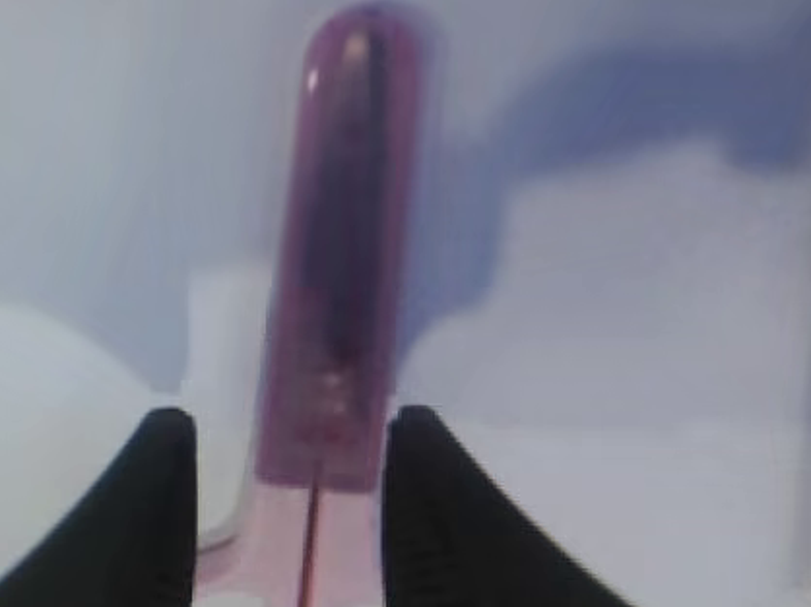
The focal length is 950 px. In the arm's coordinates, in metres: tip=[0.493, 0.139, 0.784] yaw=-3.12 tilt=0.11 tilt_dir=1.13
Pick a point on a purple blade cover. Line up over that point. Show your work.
Purple blade cover: at (340, 218)
Where the gripper would land: (295, 391)
Offset right in the picture: about 0.006 m
Offset up in the picture: about 0.027 m
Picture right, in the arm's axes = (cos(yaw), sin(yaw)) = (cos(-3.12), sin(-3.12)) = (-1.000, -0.022)
Picture up, in the arm's axes = (-sin(yaw), cos(yaw)) = (0.022, -1.000)
Move = offset right * picture right + offset up * picture up = 0.006 * (-1.000, -0.022) + 0.027 * (0.022, -1.000) = (-0.005, -0.027) m
New position = tip + move = (0.493, 0.139) + (-0.005, -0.027) = (0.488, 0.112) m
Length of the move = sqrt((-0.005)^2 + (-0.027)^2) = 0.027 m
Lined up already (within 0.02 m)? 0.027 >= 0.02, so no
